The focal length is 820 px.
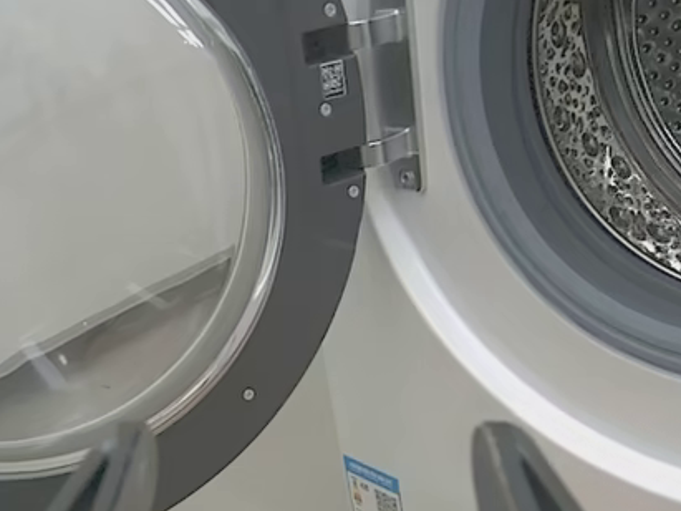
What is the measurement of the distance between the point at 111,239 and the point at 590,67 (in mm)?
295

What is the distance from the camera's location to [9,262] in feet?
1.435

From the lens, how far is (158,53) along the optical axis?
46.6 centimetres

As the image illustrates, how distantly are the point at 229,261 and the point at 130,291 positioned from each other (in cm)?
6.7

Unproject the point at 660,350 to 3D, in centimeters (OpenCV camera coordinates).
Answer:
(19.3, 5.8, 50.6)

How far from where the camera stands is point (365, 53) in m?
0.554

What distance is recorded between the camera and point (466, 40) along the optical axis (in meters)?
0.513

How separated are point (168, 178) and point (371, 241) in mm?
187

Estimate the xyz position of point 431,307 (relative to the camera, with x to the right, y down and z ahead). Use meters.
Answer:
(0.065, 0.039, 0.611)

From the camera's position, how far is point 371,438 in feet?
2.316

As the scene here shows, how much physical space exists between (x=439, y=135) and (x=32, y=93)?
25.7 centimetres

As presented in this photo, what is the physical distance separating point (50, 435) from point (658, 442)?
1.259 feet

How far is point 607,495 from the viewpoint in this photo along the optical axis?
1.775 feet

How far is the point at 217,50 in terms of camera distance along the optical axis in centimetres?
48.6

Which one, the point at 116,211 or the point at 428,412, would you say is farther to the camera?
the point at 428,412

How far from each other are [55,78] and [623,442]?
412mm

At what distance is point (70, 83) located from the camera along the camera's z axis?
442 mm

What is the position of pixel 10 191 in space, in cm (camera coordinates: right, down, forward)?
(-17.5, -3.4, 43.2)

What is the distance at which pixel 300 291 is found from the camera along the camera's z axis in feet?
1.815
